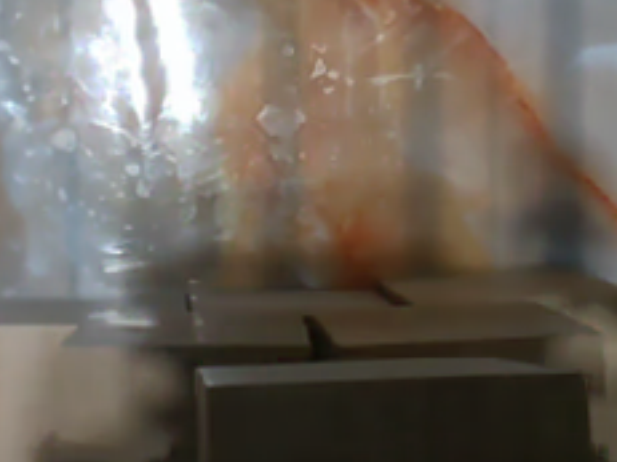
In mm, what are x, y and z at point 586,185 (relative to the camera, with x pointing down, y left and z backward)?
(-15, -89, -401)

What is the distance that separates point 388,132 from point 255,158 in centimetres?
4.4

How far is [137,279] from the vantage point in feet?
1.261

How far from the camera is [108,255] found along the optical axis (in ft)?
1.255

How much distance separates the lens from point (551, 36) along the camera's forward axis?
0.396m

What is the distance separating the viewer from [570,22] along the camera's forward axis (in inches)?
15.62

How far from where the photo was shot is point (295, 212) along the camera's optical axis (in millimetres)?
390

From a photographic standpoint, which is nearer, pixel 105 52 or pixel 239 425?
pixel 239 425

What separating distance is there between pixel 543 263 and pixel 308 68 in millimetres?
99

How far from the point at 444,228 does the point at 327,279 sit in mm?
41

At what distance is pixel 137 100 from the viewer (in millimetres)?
381

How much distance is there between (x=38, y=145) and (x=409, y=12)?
0.126m

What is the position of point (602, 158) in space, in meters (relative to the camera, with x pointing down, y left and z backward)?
(-0.023, -0.094, -0.401)

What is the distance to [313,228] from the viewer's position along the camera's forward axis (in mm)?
391

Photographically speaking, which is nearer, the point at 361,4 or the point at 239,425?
the point at 239,425

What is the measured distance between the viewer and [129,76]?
38.0 cm

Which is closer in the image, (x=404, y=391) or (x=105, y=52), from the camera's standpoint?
(x=404, y=391)

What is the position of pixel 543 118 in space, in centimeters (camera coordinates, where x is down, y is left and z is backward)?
(-3.6, -7.5, -39.8)

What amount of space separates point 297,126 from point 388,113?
0.029 meters

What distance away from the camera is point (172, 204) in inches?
15.13

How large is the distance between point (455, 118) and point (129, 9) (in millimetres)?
110
